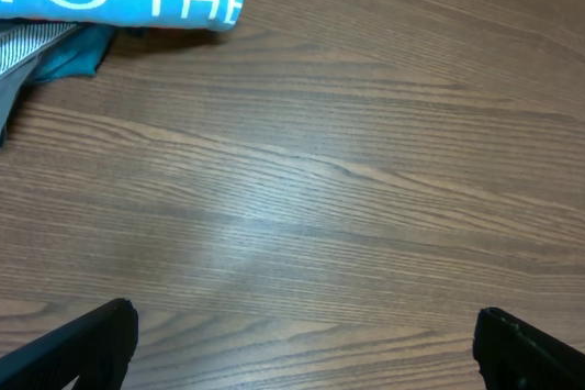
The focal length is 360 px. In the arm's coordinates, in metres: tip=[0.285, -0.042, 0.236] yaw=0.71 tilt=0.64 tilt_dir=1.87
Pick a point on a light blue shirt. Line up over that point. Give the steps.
Light blue shirt: pixel (183, 11)
Where the gripper would land: (230, 261)
Error right in the picture ≈ -0.047 m
Error up in the picture ≈ 0.195 m
Picture right, in the arm's axes = (cos(yaw), sin(yaw)) = (cos(0.71), sin(0.71)) = (0.758, 0.652)
Picture up, in the arm's axes = (-sin(yaw), cos(yaw)) = (-0.652, 0.758)
Move = error right × picture right + error up × picture up = -0.047 × (0.758, 0.652) + 0.195 × (-0.652, 0.758) = (-0.163, 0.117) m
Goal = tip + move = (0.285, -0.042) + (-0.163, 0.117) = (0.122, 0.075) m
Distance to move = √((-0.163)² + 0.117²) = 0.201 m
Lined up before the move (within 0.02 m)? 0.201 ≥ 0.02, so no
